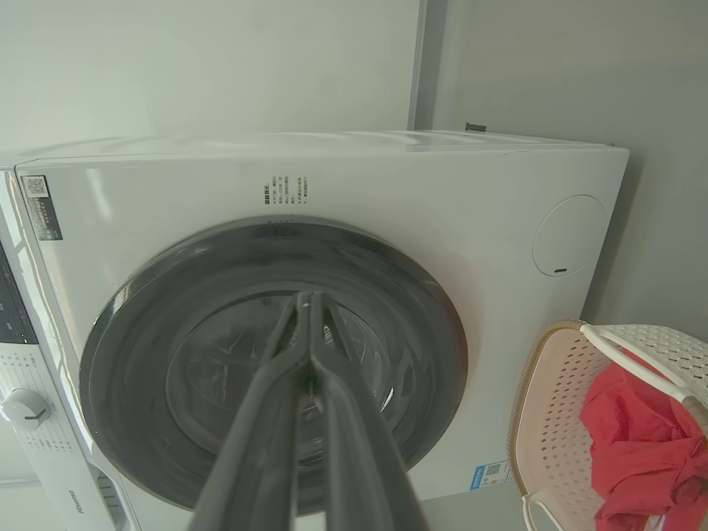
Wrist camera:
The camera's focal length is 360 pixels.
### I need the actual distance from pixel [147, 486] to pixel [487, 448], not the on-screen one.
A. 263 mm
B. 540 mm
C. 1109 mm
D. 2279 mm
B

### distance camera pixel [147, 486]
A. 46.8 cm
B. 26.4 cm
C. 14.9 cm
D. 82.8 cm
A

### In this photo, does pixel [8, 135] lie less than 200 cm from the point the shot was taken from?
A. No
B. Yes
B

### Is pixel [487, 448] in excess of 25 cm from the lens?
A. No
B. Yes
B

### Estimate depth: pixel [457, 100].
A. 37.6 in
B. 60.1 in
A

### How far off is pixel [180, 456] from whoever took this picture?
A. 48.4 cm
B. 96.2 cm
A

